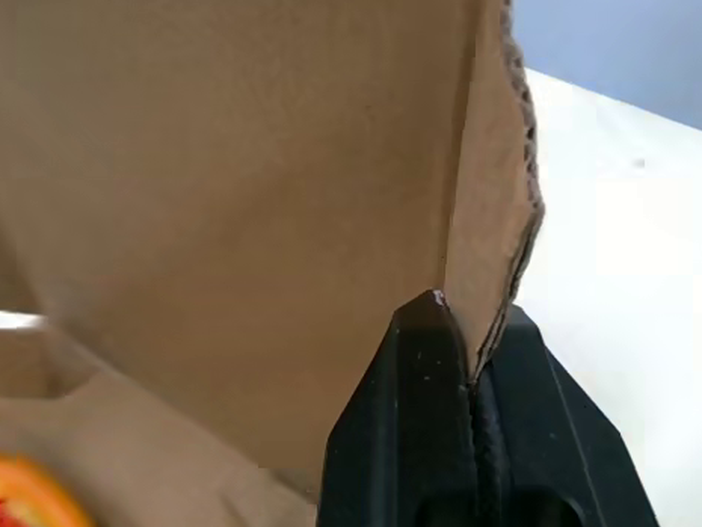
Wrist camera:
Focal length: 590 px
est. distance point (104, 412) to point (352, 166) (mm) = 207
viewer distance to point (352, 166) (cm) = 11.3
